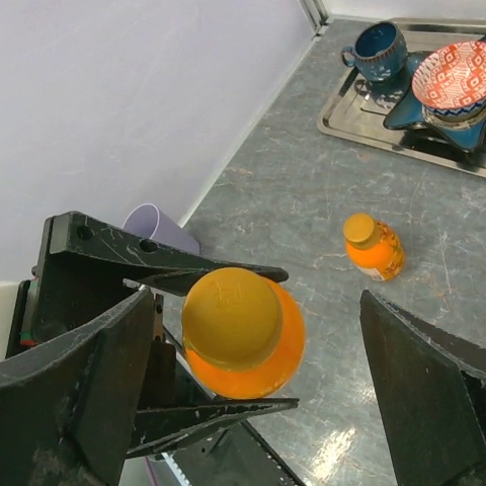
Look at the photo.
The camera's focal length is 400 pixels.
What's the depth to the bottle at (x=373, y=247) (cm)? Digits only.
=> 47.8
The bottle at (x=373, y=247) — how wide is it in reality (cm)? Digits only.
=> 6.2
